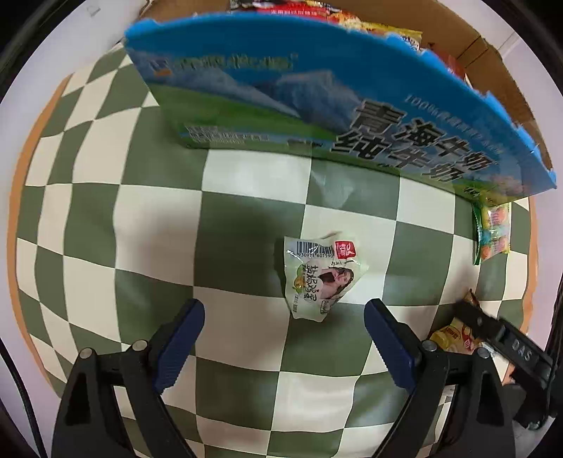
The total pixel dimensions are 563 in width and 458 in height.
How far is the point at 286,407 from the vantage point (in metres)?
0.157

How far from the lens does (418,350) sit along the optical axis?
0.207 feet

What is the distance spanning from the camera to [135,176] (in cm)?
13.6

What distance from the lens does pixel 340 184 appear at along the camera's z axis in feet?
0.493

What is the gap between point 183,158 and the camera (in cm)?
14.0

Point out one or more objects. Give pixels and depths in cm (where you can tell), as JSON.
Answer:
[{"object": "small white snack packet", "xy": [320, 278], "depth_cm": 14.7}, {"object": "yellow packet", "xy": [454, 338], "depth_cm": 13.0}, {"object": "green-and-cream checked tablecloth", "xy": [158, 225], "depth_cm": 13.9}, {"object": "candy bag", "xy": [492, 229]}]

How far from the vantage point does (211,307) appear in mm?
148

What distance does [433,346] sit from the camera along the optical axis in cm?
6.3

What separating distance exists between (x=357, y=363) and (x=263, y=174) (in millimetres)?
173

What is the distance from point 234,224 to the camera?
0.481 feet

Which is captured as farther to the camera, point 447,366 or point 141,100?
point 141,100

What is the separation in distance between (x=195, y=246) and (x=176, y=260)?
0.062ft

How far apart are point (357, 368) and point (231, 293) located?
128 mm

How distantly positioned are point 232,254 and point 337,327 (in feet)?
0.323

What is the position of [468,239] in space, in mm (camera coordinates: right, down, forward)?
(196, -1, 165)

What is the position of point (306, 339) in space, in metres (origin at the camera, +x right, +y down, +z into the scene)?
(0.018, 0.078, 0.155)
